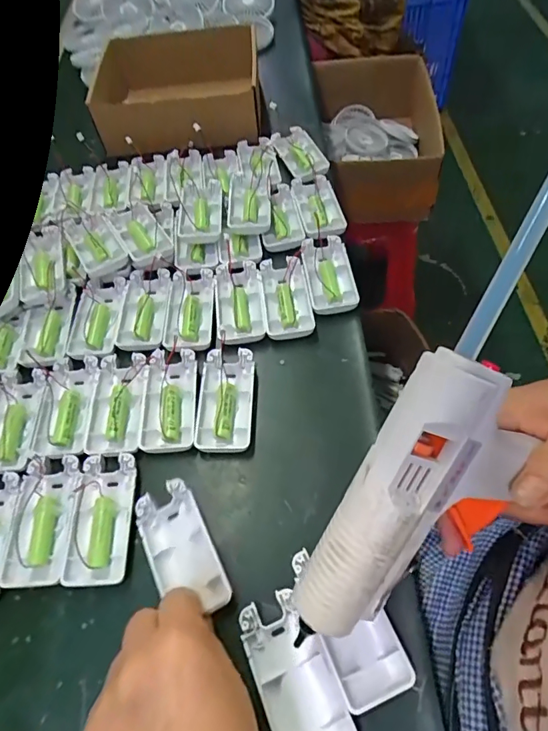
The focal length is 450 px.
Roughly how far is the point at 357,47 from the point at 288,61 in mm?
584

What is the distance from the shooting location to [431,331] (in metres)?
1.307

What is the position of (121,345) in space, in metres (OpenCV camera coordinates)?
(-0.143, -0.019, 0.426)

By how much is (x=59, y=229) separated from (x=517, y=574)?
523 mm

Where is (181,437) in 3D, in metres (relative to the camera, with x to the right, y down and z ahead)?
(-0.077, 0.059, 0.375)

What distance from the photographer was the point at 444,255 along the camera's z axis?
5.256ft

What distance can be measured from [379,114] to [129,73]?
0.616 m

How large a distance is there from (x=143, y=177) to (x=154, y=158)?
0.036 meters

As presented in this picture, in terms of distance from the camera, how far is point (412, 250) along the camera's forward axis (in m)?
0.956

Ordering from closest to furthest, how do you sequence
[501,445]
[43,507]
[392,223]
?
[501,445], [43,507], [392,223]

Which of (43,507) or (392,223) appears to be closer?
(43,507)

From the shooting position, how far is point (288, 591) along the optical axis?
0.304 meters

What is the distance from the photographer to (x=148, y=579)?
0.320 meters

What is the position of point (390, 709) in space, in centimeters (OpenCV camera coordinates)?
(7.1, 20.9, 27.6)

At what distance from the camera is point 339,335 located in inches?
16.81

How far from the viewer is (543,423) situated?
0.868 feet

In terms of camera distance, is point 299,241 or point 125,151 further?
point 125,151

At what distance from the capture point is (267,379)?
1.322 feet

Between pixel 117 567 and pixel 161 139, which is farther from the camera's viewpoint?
pixel 161 139

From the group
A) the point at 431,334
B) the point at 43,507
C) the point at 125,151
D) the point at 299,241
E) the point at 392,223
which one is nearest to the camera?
the point at 43,507

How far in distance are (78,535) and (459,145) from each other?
2.044m

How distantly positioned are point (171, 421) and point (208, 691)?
19.7 cm

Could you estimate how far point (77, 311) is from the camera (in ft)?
1.459
